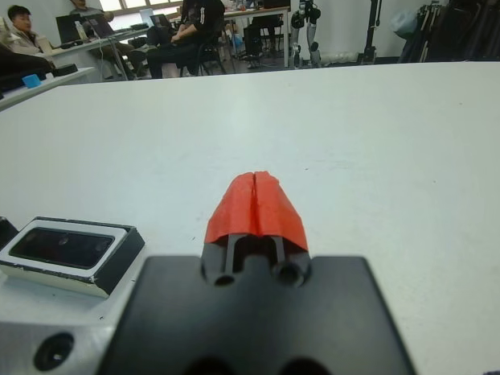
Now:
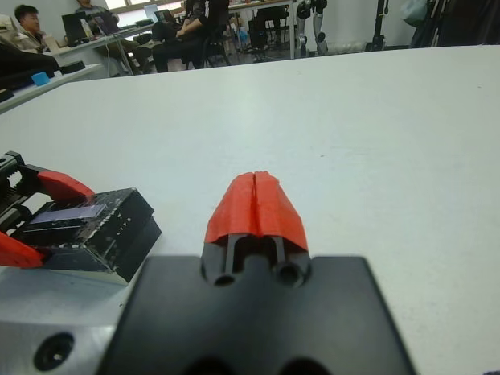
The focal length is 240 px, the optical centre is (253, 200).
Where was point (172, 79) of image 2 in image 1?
[167, 85]
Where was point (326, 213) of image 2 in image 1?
[311, 226]
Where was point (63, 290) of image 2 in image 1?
[45, 301]
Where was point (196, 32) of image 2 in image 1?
[191, 38]
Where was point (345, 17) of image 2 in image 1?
[338, 28]
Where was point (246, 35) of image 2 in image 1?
[241, 42]
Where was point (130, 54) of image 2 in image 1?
[124, 57]
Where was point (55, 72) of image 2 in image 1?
[47, 75]
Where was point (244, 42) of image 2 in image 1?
[239, 48]
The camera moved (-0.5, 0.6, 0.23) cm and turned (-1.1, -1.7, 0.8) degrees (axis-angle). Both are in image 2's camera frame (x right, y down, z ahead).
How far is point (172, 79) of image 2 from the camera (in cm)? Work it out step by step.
In image 1: (167, 85)
Lens distortion: small
Corrected for the turn = (167, 85) rotated by (1.1, 1.7, -0.8) degrees = (173, 82)
Disparity in y = 82 - 79 = 3 px, too small to triangulate
Estimated depth ≈ 59.4 cm
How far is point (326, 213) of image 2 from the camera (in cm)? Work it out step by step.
In image 1: (311, 226)
Lens distortion: small
Corrected for the turn = (311, 226) rotated by (1.1, 1.7, -0.8) degrees = (319, 221)
Disparity in y = 221 - 213 = 8 px, too small to triangulate
Estimated depth ≈ 18.5 cm
